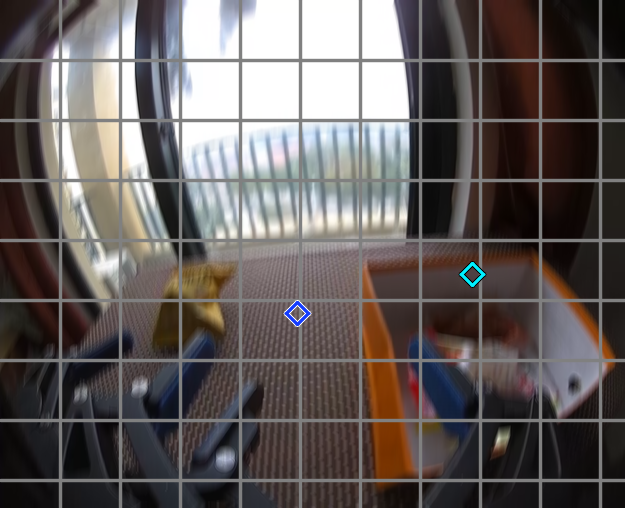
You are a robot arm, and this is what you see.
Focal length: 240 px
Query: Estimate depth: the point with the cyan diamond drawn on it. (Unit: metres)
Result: That's 0.276 m.
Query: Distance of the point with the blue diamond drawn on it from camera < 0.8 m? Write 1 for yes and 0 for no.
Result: 1
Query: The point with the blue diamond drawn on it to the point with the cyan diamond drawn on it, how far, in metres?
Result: approx 0.272 m
